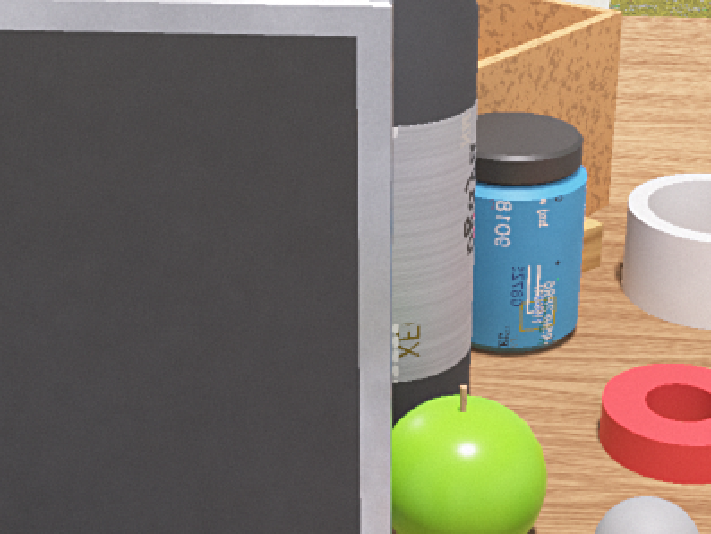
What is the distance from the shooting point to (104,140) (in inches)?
14.68

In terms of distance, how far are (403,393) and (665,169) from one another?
38.9 centimetres

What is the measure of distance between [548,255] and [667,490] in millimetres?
133

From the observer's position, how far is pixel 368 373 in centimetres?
38.9

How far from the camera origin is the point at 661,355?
64.8cm

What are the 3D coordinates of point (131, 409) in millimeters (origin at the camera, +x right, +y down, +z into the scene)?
(-66, 42, 400)

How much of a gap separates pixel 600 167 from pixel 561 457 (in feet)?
0.914

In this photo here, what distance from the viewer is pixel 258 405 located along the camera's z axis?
0.396m

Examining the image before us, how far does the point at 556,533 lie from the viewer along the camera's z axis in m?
0.520

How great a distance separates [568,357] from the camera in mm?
648

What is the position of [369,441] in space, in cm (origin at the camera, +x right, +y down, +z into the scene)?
(0.4, 5.2, 39.7)

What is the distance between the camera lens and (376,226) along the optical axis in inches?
14.73

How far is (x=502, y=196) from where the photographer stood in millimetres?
614

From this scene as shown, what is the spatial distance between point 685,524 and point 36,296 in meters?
0.235
